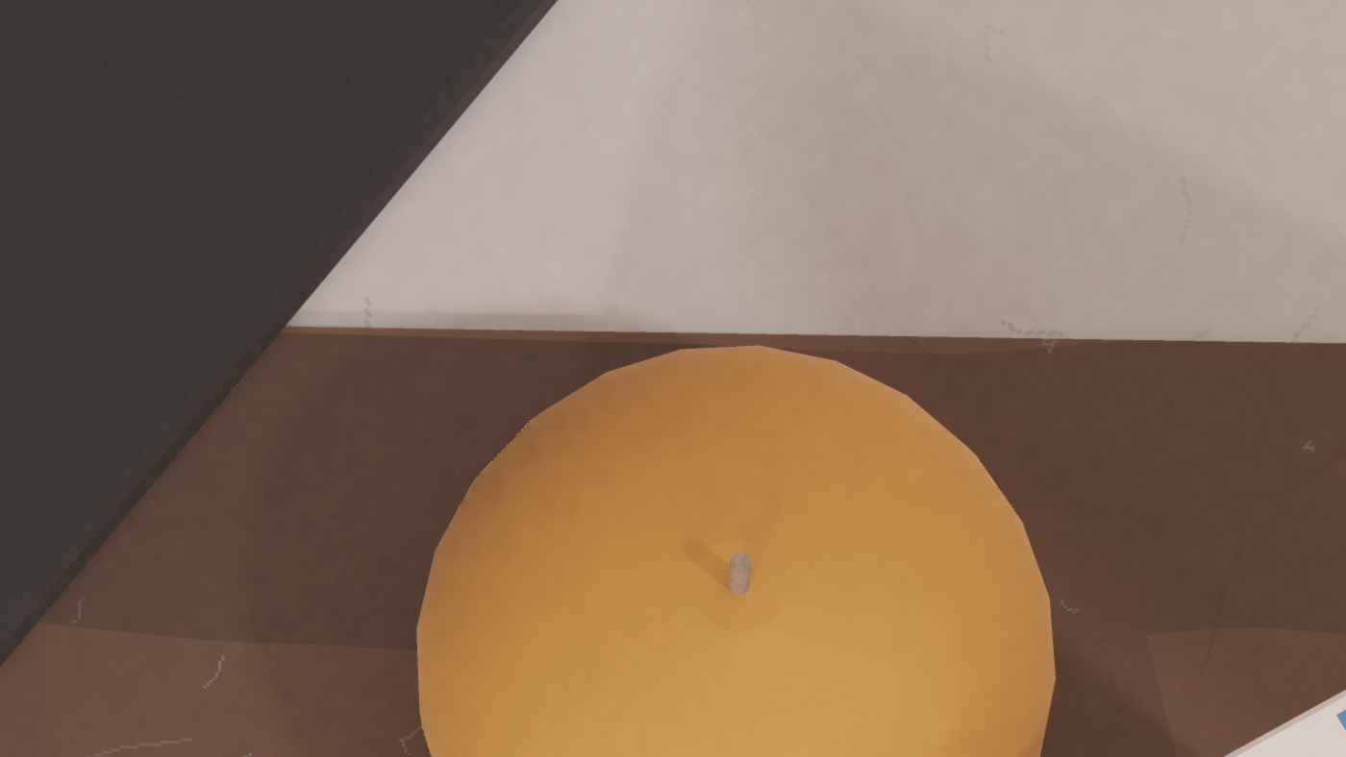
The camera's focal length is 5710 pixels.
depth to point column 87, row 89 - 0.768 m
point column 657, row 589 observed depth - 0.682 m
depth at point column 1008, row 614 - 0.696 m
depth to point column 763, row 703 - 0.679 m
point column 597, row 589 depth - 0.684 m
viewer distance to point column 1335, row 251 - 0.774 m
